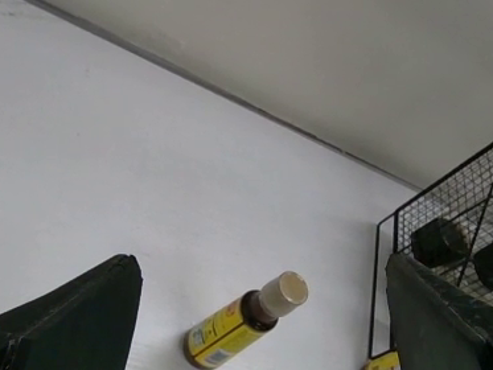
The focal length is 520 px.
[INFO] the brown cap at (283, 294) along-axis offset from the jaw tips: 11.2 cm.
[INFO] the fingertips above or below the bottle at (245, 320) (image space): Above.
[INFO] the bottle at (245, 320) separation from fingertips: 27.5 cm.
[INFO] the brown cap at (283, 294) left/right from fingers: Right by 0.7 cm.
